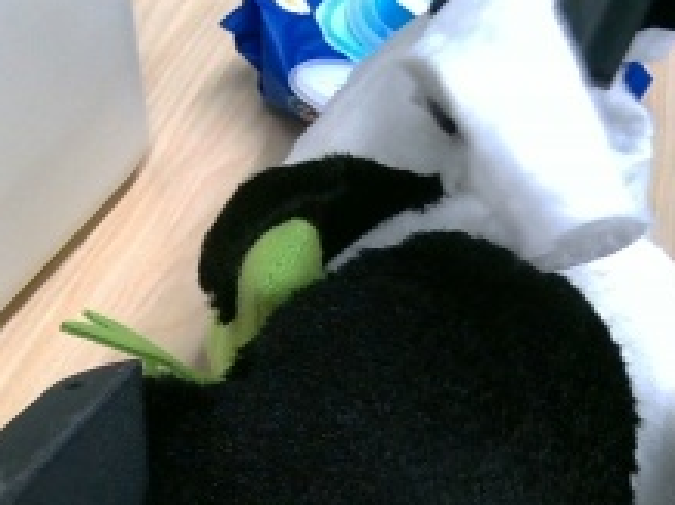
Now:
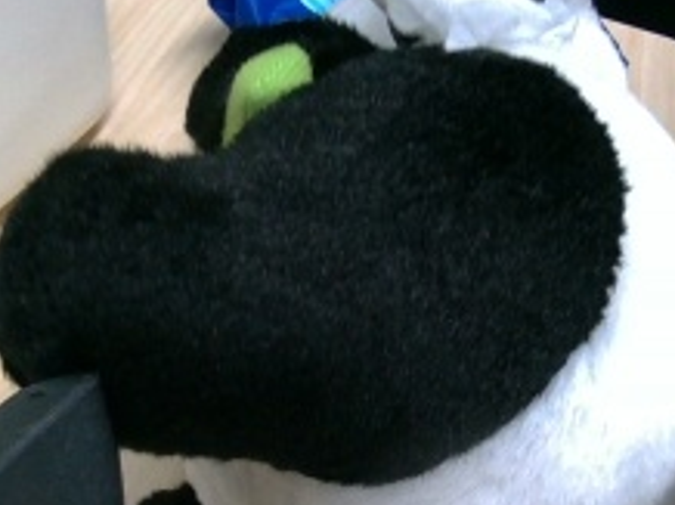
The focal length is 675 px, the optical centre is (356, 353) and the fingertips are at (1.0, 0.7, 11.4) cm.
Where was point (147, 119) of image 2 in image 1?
[181, 162]
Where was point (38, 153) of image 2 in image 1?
[79, 203]
